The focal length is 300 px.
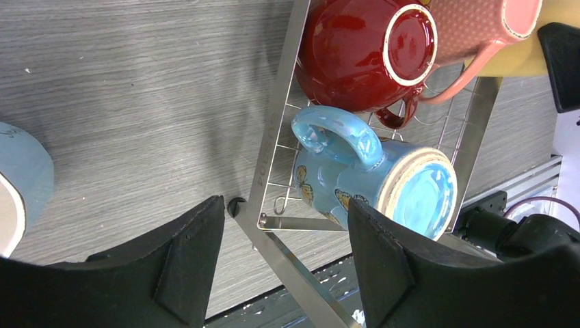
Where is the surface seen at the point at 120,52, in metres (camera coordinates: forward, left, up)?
(0.243, 0.141, 0.094)

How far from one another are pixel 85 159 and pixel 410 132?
386 mm

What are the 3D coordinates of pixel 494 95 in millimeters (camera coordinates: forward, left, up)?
(362, -254, 87)

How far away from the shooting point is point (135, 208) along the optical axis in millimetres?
278

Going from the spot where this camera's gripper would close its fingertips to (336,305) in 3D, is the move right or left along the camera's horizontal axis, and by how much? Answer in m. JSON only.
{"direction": "right", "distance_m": 0.031}

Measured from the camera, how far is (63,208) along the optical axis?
25.2 cm

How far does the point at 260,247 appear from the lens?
0.833 ft

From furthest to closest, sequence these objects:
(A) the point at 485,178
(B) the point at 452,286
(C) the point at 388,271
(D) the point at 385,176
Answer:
(A) the point at 485,178 > (D) the point at 385,176 > (C) the point at 388,271 > (B) the point at 452,286

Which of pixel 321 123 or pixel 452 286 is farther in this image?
pixel 321 123

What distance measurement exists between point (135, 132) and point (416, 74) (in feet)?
0.789

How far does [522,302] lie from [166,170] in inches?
11.19

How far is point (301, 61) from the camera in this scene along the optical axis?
249mm

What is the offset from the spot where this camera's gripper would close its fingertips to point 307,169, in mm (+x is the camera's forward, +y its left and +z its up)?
(116, -18, 15)

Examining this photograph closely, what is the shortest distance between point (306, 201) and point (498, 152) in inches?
17.54

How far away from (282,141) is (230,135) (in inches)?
2.29

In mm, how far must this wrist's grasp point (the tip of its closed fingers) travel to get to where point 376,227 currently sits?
59

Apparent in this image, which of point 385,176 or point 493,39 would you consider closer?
point 385,176

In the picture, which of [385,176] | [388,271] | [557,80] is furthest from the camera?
[557,80]

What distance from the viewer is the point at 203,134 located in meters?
0.290

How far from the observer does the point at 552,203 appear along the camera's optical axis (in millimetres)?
664

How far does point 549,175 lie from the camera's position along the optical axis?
647 millimetres

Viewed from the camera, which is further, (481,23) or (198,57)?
(198,57)

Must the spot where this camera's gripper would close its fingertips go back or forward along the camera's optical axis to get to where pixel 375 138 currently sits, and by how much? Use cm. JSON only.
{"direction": "forward", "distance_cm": 5.1}

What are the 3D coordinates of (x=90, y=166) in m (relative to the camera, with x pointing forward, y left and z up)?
(0.253, 0.172, 0.000)

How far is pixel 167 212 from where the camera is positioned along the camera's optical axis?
0.292 meters

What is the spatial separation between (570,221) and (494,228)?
1.124 feet

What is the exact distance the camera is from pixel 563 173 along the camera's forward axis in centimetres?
66.4
